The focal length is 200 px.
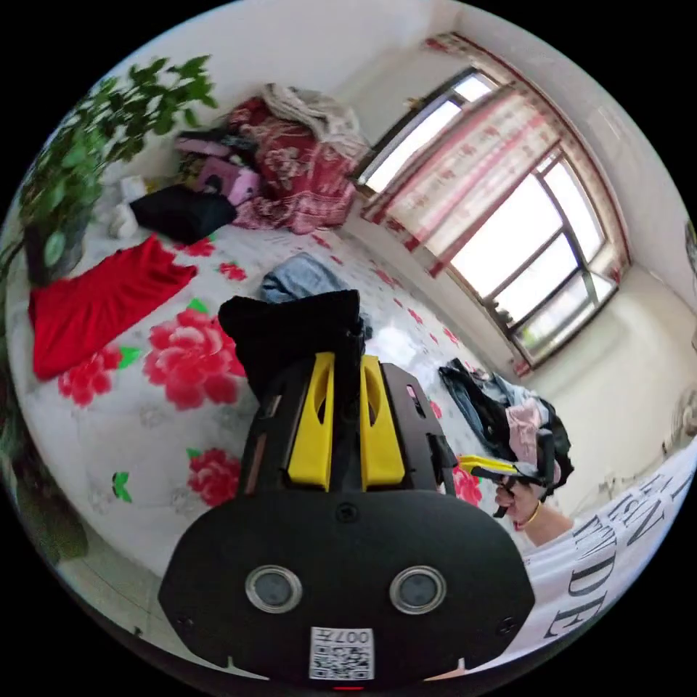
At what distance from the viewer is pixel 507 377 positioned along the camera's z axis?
6.019ft

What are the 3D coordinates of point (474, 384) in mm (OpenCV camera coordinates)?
(533, 133, 777)

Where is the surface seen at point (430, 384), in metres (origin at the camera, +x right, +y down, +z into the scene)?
(0.289, 0.111, 0.693)

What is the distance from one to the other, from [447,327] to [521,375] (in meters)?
1.122

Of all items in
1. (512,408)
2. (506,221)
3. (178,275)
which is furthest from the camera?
(506,221)

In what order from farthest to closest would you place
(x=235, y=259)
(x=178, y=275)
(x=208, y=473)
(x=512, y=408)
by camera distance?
1. (x=512, y=408)
2. (x=235, y=259)
3. (x=178, y=275)
4. (x=208, y=473)

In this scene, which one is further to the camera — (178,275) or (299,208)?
(299,208)

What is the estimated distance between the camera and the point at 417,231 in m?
1.310

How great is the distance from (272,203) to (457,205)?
4.331 feet

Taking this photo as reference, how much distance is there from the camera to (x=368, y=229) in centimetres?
140.7

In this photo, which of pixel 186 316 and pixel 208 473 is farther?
pixel 186 316

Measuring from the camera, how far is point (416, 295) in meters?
1.495

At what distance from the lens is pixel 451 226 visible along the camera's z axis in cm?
125.2

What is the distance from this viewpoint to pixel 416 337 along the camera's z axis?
0.913 meters

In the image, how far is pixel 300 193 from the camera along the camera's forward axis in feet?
2.039

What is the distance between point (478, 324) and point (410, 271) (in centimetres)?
81.8

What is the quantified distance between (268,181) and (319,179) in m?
0.336

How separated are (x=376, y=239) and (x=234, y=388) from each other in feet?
5.087

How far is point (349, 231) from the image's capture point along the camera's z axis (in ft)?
4.697

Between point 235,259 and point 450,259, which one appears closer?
point 235,259

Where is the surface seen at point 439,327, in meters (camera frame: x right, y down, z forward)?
(0.651, -0.191, 1.398)

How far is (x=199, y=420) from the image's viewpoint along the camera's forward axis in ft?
0.679

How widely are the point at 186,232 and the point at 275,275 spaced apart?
0.849 feet
